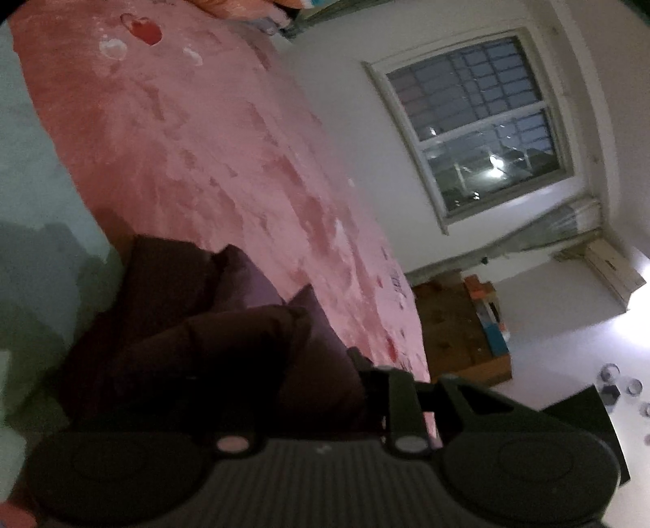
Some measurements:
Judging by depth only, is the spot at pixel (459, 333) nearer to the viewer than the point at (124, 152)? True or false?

False

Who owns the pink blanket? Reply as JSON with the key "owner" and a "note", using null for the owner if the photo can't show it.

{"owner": null, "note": "The photo can't show who owns the blanket."}

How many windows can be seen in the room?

One window

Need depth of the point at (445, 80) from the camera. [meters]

1.80 m

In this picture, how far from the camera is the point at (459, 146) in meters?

2.08 m

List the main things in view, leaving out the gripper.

Pink blanket, dark crumpled cloth, window, curtain, brown wooden furniture, white walls

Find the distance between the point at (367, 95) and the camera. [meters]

1.85 m

